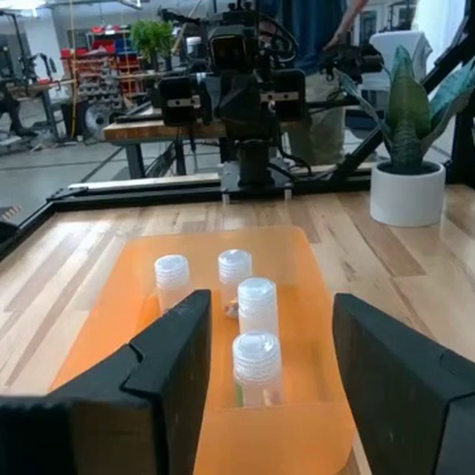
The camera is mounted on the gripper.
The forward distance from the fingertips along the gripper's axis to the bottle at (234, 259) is 28 cm.
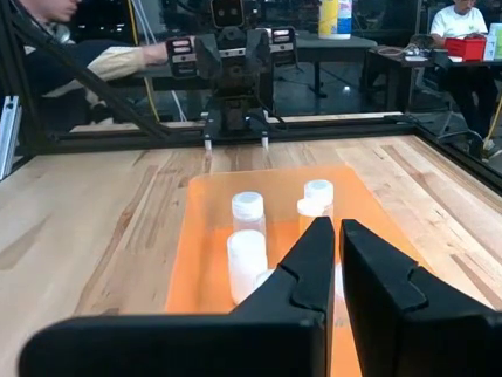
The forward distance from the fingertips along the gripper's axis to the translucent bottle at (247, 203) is 25 cm.
